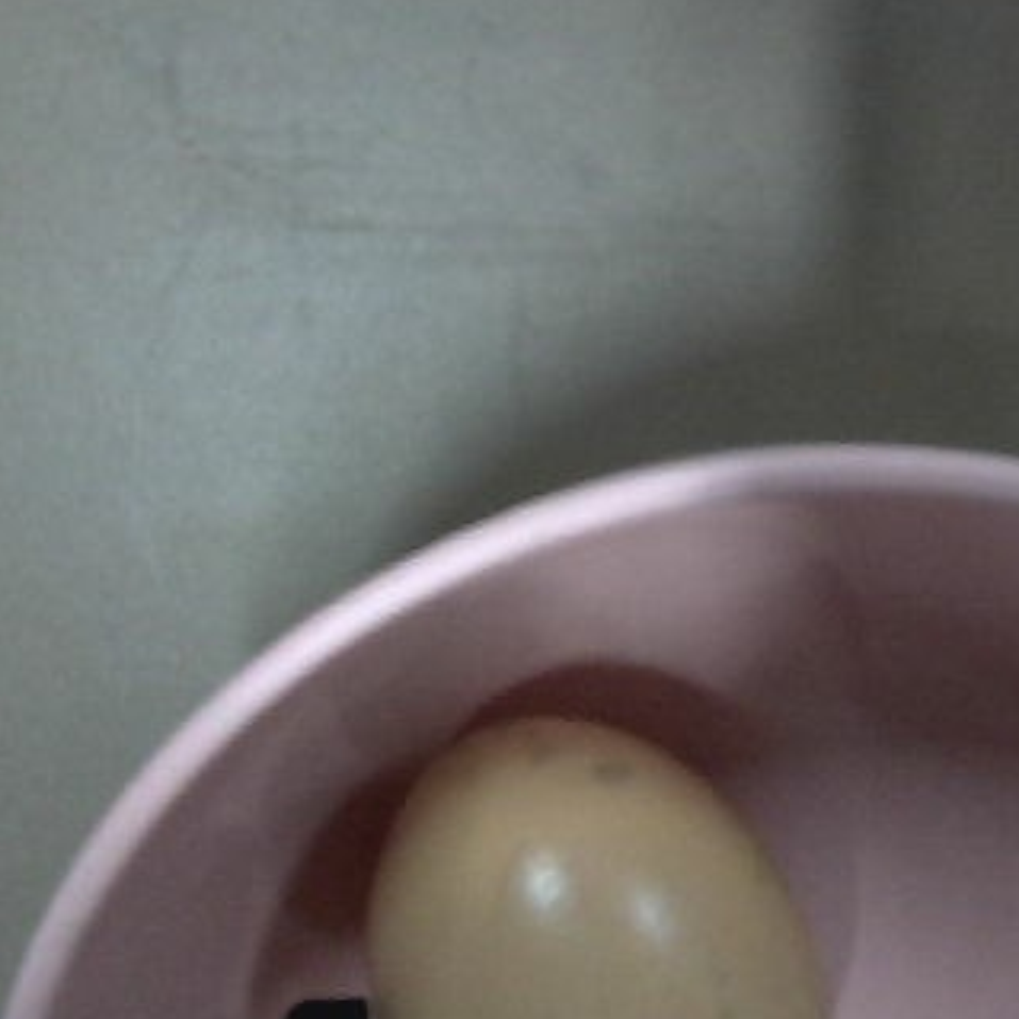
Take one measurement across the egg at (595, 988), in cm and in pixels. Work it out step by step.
Actual size ≈ 4.4 cm
Endpoints: (372, 988), (825, 988)
Size in pixels = 825 - 372 = 453 px
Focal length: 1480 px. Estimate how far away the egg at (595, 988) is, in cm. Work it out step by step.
Depth = focal length * actual size / size in pixels = 1480 * 4.4 / 453 = 14.4 cm
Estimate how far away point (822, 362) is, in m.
0.158
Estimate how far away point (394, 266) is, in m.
0.153
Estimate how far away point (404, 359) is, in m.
0.156
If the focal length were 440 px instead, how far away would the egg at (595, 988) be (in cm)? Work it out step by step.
Depth = focal length * actual size / size in pixels = 440 * 4.4 / 453 = 4.3 cm
